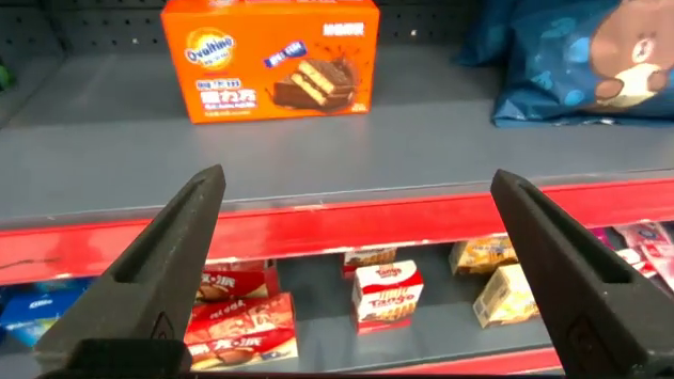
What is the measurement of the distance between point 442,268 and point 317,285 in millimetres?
254

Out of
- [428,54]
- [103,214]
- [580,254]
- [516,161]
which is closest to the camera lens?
[580,254]

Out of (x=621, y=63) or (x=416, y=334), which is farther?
(x=416, y=334)

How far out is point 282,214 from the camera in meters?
0.27

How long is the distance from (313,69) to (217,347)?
42.6 centimetres

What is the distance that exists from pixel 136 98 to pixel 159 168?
13.3 centimetres

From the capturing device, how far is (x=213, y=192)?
0.12 meters

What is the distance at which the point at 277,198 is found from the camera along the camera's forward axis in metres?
0.27

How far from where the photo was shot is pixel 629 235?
26.14 inches

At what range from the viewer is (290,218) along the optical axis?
0.895ft

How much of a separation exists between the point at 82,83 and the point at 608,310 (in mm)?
499

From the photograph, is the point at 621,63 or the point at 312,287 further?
the point at 312,287

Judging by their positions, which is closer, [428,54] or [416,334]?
[428,54]

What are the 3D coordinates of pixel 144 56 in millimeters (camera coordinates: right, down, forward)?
(-250, -174, 458)

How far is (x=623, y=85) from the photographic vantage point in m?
0.33

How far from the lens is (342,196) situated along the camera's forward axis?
0.28 m

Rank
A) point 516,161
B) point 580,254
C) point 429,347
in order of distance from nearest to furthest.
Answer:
1. point 580,254
2. point 516,161
3. point 429,347

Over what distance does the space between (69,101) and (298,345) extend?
18.71 inches

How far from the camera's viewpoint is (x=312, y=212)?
10.80 inches

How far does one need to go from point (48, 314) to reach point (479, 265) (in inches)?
27.94

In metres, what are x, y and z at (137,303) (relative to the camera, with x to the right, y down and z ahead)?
(-0.041, 0.023, 0.072)

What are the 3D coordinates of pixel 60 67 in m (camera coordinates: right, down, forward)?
(-0.334, -0.147, 0.425)

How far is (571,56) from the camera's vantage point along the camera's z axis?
32.6cm
